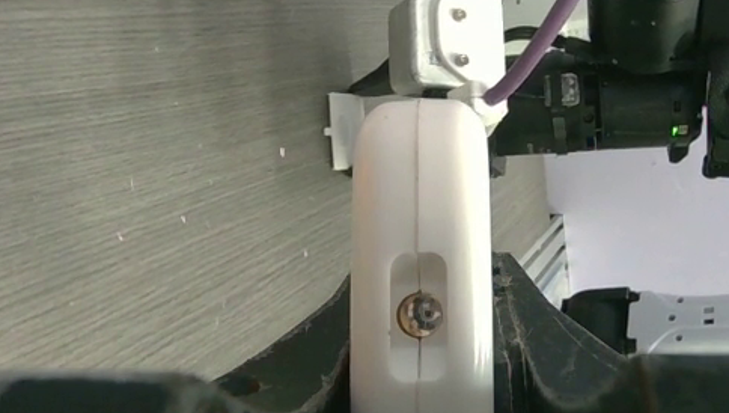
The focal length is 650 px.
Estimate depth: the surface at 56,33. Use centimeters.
It's roughly 27 cm from the lens.
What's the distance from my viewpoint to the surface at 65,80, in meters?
The surface at 65,80 sits about 0.27 m away.
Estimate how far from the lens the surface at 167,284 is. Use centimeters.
Approximately 31 cm.
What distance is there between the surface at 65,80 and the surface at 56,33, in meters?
Around 0.02 m.
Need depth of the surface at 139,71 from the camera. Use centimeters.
Maybe 30 cm.
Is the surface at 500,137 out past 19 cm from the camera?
Yes.
